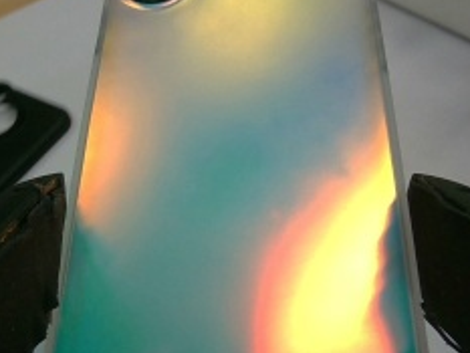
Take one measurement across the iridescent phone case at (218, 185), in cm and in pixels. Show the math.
Physical span ≈ 6.8 cm
Opposite edges: (79, 185), (402, 185)
Span in pixels = 402 − 79 = 323 px
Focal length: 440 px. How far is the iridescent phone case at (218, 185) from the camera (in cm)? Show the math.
Depth = focal length × physical span / span in pixels = 440 × 6.8 / 323 = 9.3 cm
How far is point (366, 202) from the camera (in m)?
0.090
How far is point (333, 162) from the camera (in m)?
0.093
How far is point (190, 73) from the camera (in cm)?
10.1
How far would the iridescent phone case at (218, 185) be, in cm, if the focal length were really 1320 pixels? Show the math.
Depth = focal length × physical span / span in pixels = 1320 × 6.8 / 323 = 27.8 cm
